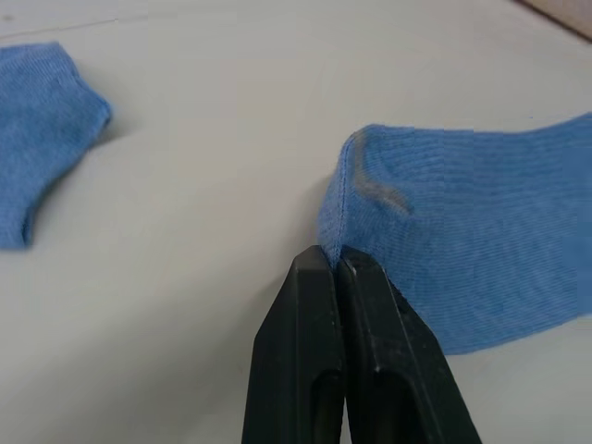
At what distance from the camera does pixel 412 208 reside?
11.3 cm

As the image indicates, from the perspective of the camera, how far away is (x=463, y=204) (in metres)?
0.121

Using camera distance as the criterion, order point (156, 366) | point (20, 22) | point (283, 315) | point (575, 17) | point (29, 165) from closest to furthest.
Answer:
point (283, 315), point (156, 366), point (29, 165), point (20, 22), point (575, 17)

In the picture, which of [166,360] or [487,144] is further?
[487,144]

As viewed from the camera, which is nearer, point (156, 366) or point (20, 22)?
point (156, 366)

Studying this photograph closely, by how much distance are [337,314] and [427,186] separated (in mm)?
70

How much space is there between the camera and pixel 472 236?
0.384ft

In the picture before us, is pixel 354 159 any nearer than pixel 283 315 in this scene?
No

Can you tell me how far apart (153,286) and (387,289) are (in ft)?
0.244

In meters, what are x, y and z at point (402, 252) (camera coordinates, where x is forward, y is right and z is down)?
(0.109, 0.032, 0.010)

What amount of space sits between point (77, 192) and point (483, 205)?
0.140 m

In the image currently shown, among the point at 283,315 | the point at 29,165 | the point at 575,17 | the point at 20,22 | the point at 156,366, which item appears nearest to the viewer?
the point at 283,315

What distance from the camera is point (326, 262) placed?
8.2 cm

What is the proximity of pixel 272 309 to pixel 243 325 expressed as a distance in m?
0.040

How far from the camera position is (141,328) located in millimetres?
104

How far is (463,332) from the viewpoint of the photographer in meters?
0.105

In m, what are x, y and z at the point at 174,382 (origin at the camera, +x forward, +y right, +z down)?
(0.097, -0.033, 0.044)

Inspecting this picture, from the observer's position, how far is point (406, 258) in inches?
4.28

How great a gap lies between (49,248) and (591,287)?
6.91 inches

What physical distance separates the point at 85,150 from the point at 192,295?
0.241ft

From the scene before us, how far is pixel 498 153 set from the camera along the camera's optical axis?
0.441 ft

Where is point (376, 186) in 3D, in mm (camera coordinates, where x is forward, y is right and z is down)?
(111, 25, -10)

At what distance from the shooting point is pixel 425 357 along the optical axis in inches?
2.36
